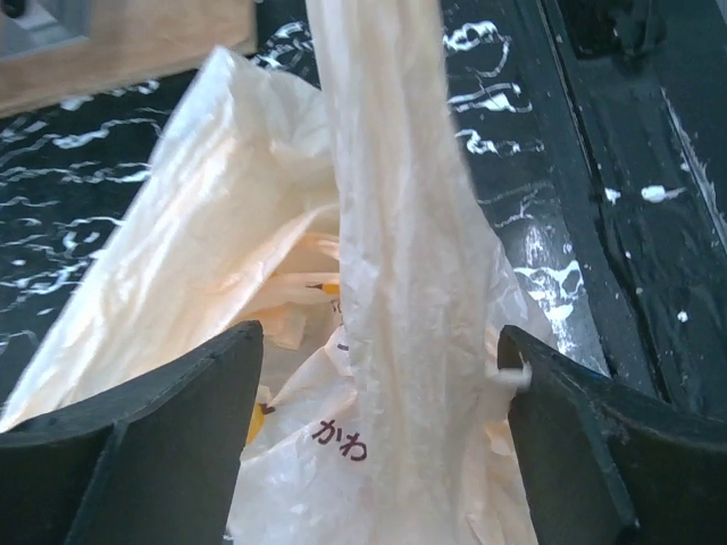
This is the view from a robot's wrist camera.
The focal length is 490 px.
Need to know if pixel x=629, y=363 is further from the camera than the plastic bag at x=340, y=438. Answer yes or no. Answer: yes
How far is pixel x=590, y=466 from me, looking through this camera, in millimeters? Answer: 81 millimeters
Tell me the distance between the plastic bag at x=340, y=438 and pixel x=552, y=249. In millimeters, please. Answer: 221 millimeters
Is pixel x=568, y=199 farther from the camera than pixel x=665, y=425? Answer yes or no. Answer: yes
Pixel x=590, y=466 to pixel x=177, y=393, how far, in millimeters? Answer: 74 millimeters
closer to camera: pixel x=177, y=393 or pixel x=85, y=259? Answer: pixel x=177, y=393
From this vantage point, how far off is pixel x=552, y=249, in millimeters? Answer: 339 millimeters
